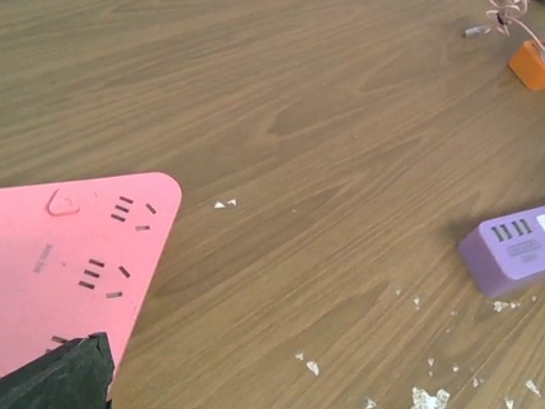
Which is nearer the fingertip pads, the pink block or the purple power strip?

the pink block

